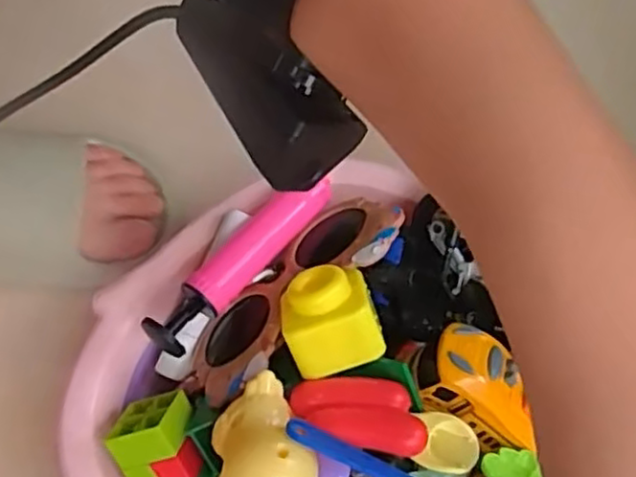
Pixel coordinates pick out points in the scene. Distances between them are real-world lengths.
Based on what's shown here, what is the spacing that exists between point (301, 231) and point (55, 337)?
0.638 ft

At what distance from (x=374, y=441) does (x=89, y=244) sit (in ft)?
0.83

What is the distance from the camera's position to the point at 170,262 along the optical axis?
1.309 feet

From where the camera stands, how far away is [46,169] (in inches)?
19.06

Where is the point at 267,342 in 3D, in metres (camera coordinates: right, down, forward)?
(-0.025, 0.053, 0.354)

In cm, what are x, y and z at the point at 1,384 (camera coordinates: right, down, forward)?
(-20.7, 9.6, 46.3)

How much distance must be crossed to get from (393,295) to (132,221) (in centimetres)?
19.9

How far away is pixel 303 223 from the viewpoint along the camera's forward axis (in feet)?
1.27

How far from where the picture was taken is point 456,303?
38.0 centimetres

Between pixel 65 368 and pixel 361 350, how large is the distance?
22.6 centimetres

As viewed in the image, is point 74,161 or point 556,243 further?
point 74,161

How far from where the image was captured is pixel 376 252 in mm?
351

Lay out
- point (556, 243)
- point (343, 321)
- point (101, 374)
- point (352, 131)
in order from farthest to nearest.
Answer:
point (101, 374)
point (343, 321)
point (352, 131)
point (556, 243)

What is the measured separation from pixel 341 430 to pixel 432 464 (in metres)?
0.05

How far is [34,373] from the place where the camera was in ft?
1.52

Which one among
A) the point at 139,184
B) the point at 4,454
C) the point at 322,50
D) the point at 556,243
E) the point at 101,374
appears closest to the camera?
the point at 556,243

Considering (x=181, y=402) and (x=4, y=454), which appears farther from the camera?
(x=4, y=454)

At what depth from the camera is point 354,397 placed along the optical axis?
0.33 metres

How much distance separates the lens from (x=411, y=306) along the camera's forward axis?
386 mm

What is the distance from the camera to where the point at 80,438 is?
366 mm

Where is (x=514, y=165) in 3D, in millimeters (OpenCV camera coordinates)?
(39, -15, 137)

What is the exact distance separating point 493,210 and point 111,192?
1.295 ft

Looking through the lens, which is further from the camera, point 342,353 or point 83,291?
point 83,291
